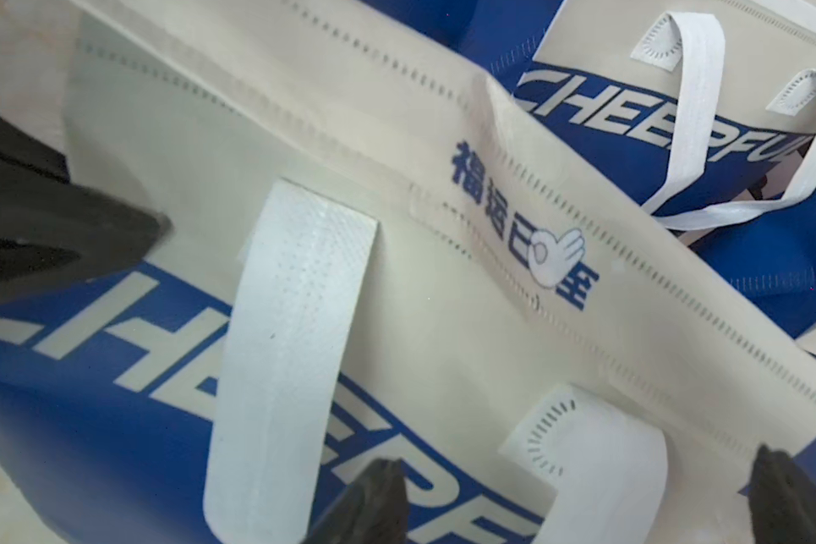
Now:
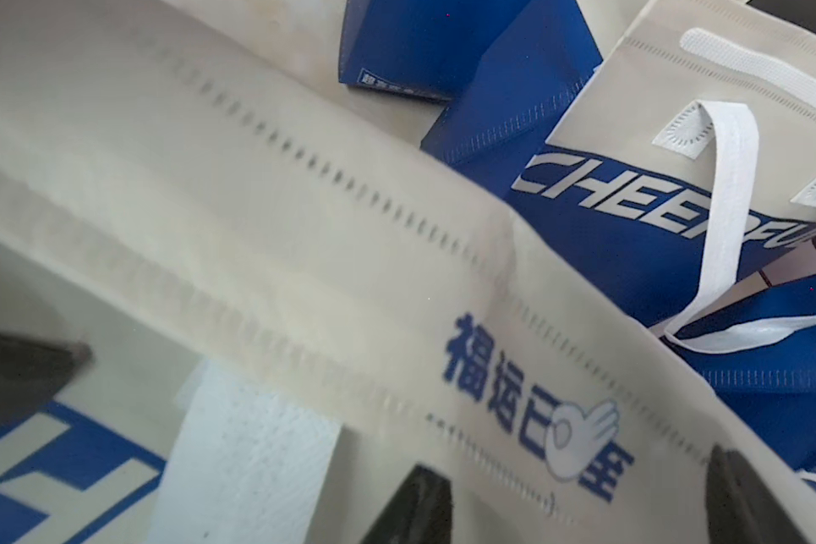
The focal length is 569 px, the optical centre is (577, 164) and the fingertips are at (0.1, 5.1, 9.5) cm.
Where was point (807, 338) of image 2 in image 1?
[790, 244]
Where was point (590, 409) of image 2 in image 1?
[561, 236]
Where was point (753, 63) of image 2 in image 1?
out of view
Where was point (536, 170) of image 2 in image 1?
[527, 88]
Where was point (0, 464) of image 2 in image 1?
[109, 311]
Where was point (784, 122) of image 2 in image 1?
[751, 30]
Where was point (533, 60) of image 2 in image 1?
out of view
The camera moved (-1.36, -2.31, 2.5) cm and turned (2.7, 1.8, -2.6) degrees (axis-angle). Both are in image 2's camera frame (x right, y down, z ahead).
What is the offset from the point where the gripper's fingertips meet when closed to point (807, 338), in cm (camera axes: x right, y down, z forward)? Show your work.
In image 1: (790, 244)
Lens distortion: small, but non-square pixels can throw off triangulation
Estimated depth ≈ 30.2 cm
Right of the camera ≈ 12.2 cm
Down from the camera ≈ 8.6 cm
From the fingertips = (right, down, depth) - fingertips = (12.2, 8.6, 30.2) - (0.1, 5.1, 9.5) = (12.1, 3.5, 20.7) cm
Between the fingers? no
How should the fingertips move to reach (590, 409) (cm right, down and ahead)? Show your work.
In image 1: (561, 236)
Lens distortion: small
Corrected for the turn = (561, 236) rotated by (-2.7, -1.8, 2.6) degrees = (539, 262)
Parallax in y = 262 - 409 = -147 px
Pixels from centre = 262 - 164 = 98 px
Depth = (focal length · move down - pixels from centre · move ahead) / parallax = (569 · (-2.31) - 98 · 2.5) / (-147) = (-1314.39 - 245) / (-147) = -1559.39 / (-147) = 10.6 cm
Right of the camera ≈ 0.3 cm
Down from the camera ≈ 4.3 cm
From the fingertips = (right, down, depth) - fingertips = (0.3, 4.3, 10.6) - (0.1, 5.1, 9.5) = (0.2, -0.8, 1.1) cm
Between the fingers? maybe
